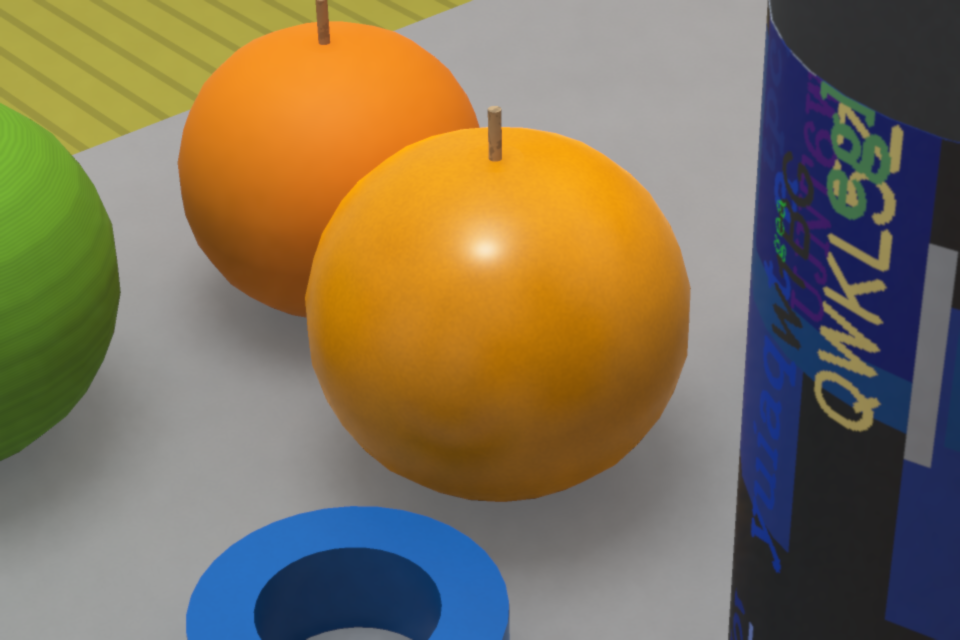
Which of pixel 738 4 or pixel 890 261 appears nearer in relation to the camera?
pixel 890 261

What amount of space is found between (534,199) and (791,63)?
140 mm

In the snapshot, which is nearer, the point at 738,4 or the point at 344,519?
the point at 344,519

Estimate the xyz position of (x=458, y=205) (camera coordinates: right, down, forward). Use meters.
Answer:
(-0.004, -0.020, 0.372)

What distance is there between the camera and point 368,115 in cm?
42.5

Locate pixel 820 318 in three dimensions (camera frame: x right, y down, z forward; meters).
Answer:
(0.040, 0.000, 0.244)

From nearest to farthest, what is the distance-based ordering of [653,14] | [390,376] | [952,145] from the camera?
1. [952,145]
2. [390,376]
3. [653,14]

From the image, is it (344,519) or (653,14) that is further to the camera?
(653,14)

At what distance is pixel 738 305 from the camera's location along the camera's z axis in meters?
0.46

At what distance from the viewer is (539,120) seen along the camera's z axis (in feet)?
1.76

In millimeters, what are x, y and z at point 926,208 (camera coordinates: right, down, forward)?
(48, -12, 224)

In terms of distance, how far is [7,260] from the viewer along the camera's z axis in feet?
1.25

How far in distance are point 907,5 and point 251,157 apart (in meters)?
0.23

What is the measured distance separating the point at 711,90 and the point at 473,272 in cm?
19.8

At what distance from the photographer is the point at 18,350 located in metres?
0.38

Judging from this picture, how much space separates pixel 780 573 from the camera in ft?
0.89

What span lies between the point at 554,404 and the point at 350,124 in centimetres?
8.6

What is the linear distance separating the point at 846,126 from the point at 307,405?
0.734 feet

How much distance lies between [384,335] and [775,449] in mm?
122

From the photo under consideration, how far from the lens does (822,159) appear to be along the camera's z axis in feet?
0.77

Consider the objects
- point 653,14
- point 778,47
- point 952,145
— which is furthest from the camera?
point 653,14

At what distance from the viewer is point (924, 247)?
227mm

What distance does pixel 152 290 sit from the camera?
1.551ft
